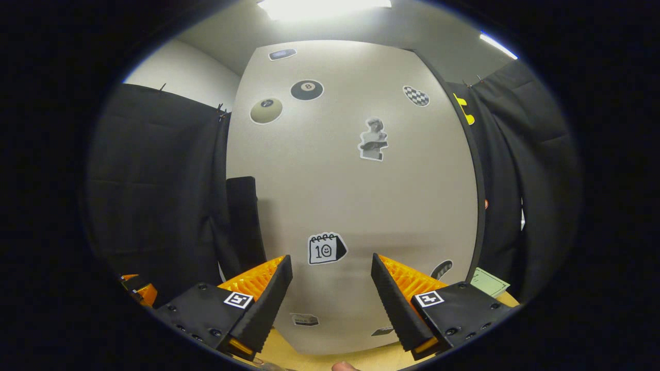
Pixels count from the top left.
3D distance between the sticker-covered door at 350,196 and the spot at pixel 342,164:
4.1 centimetres
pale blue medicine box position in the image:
pale blue medicine box not found
